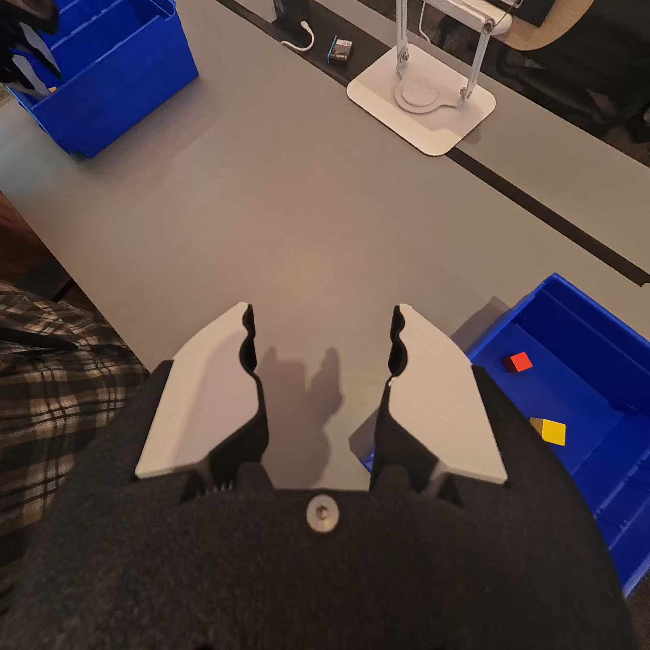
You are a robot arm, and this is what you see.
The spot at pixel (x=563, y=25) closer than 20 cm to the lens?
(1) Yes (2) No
2
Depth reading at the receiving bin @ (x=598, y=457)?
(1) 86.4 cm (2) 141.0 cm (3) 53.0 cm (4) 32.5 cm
4
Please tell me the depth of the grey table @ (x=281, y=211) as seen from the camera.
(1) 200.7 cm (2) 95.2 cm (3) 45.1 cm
3
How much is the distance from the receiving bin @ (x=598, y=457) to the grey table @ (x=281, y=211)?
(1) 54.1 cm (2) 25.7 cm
1
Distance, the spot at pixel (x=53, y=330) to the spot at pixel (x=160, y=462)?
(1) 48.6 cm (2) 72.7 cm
1
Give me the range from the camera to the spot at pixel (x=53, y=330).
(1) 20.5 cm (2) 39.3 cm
2
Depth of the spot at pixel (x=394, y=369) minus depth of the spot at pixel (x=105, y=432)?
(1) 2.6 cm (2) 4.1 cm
2
